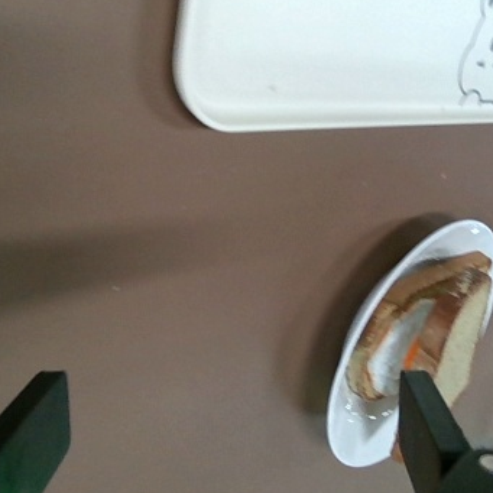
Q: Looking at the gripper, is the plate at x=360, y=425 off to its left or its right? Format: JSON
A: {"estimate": "right"}
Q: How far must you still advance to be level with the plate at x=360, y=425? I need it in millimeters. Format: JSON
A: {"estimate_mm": 285}
